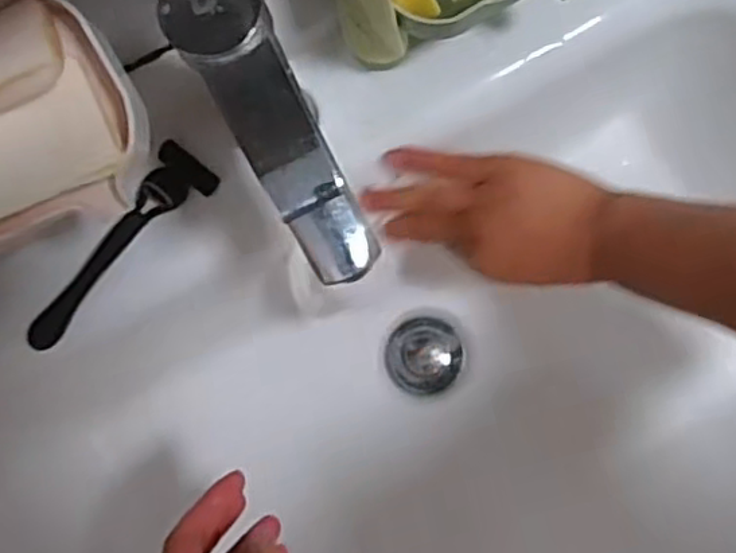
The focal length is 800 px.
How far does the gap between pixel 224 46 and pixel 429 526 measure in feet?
1.343

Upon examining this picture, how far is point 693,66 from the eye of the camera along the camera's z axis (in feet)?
1.768

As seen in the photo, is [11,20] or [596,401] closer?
[11,20]

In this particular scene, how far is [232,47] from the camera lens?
31.4 centimetres

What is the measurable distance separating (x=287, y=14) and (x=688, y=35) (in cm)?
28.4

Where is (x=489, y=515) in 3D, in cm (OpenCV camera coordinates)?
(8.9, 16.7, 60.6)

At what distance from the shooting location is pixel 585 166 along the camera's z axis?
0.628 meters

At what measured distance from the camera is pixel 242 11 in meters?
0.315

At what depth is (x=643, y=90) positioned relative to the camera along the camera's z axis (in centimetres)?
57.6

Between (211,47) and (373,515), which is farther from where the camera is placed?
(373,515)

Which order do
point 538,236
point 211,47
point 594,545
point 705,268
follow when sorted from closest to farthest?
point 211,47 → point 705,268 → point 538,236 → point 594,545

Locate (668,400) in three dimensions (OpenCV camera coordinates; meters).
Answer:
(0.216, 0.086, 0.581)

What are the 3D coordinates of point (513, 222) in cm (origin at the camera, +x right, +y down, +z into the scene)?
(8.4, -3.2, 45.4)

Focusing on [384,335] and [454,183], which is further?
[384,335]

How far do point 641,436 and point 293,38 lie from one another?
1.215 feet

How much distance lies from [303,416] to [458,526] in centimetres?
13.5

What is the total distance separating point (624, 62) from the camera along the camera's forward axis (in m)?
0.576

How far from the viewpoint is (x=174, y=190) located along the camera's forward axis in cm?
48.4

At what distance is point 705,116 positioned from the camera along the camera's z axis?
0.547 meters

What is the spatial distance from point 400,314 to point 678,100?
0.263m

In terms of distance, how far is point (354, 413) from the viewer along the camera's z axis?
2.039 feet

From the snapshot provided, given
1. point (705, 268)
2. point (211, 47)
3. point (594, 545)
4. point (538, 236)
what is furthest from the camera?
point (594, 545)

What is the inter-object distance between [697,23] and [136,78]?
1.234 feet
